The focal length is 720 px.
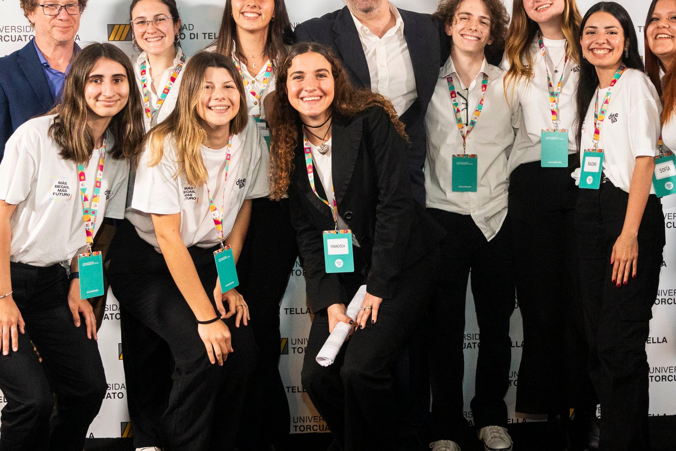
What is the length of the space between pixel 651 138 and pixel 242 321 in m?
1.68

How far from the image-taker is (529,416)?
3478mm

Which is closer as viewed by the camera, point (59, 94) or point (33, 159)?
point (33, 159)

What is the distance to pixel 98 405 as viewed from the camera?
8.98ft

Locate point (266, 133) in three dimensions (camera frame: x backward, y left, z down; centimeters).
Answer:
(-304, 30, -39)

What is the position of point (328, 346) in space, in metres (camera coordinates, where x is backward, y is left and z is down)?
(-2.56, 0.03, 0.43)

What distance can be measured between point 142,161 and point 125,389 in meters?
1.31

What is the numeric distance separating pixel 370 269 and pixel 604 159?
0.99 meters

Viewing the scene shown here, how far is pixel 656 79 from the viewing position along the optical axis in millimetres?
2791

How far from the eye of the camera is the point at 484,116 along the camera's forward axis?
3.13 m

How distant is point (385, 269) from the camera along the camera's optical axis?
103 inches

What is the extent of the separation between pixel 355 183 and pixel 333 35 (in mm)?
850

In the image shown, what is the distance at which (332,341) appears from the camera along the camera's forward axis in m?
2.57

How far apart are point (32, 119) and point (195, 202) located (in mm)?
634

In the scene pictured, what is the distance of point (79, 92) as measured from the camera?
2622 millimetres

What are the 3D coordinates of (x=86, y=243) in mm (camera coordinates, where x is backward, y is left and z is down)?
(-2710, 934, 66)

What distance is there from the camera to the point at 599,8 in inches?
109

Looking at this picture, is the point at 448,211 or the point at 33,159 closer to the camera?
the point at 33,159

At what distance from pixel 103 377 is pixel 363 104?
4.64 ft

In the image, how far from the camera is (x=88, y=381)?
2.65 m
